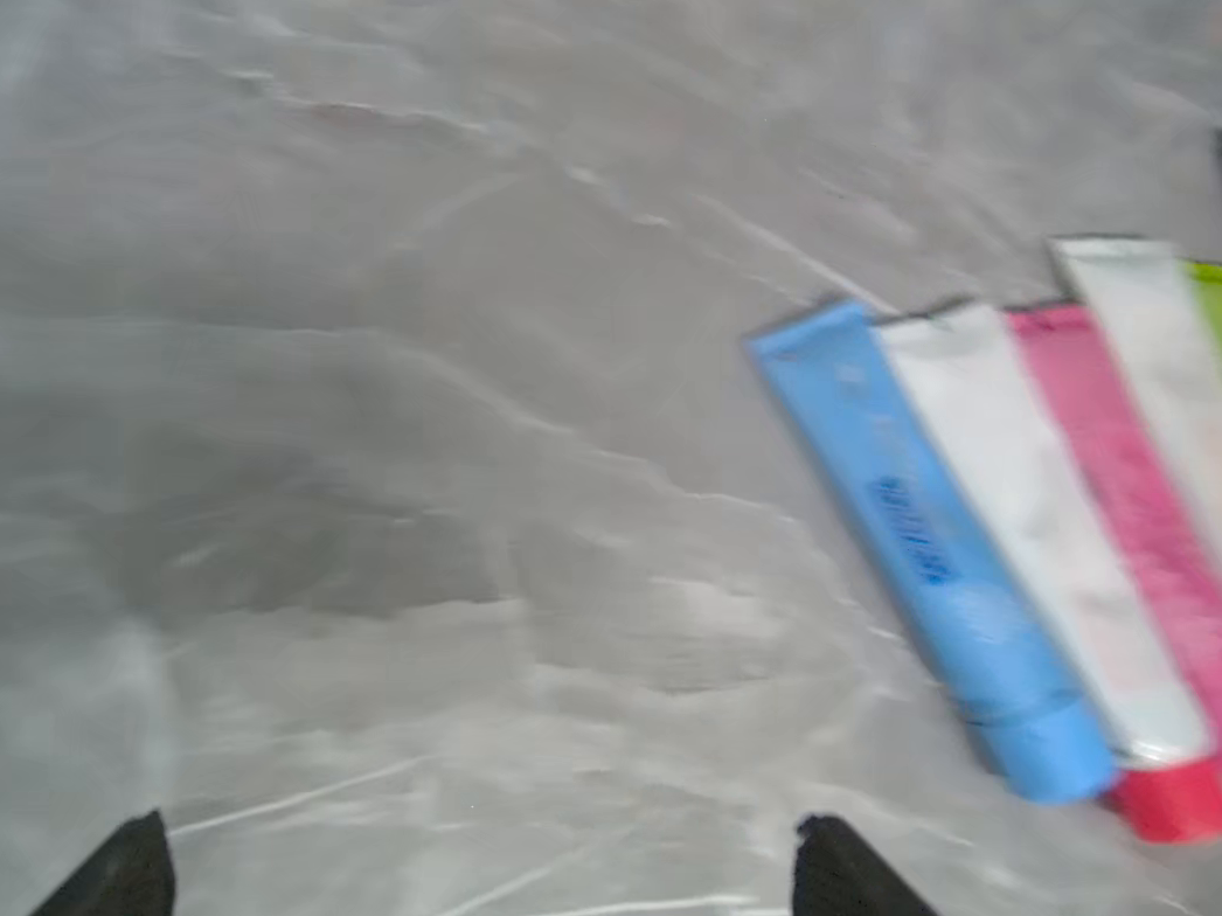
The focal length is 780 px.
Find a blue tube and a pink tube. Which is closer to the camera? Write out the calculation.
Blue tube: at (1021, 703), depth ~ 21.9 cm
Pink tube: at (1061, 342), depth ~ 28.1 cm
Depths: 21.9 < 28.1
Closer to the camera: blue tube
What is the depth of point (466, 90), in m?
0.274
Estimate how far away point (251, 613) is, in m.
0.208
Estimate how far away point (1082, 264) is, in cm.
29.7
